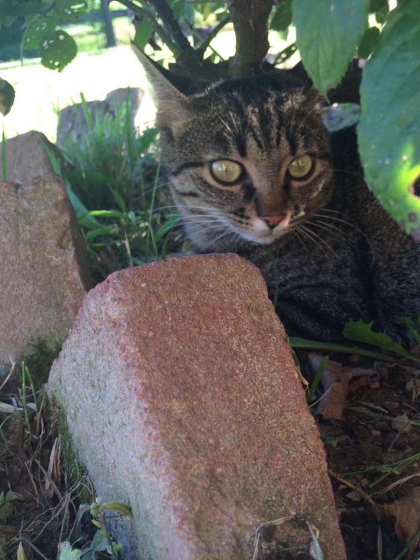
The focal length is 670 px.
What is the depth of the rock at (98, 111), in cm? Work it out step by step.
Edges: (56, 128), (141, 100)
Real size: about 8.3 cm
Size in the image = sqrt((141 - 56)^2 + (128 - 100)^2) = 89 px
Depth = focal length * real size / size in the image = 670 * 8.3 / 89 = 62.5 cm
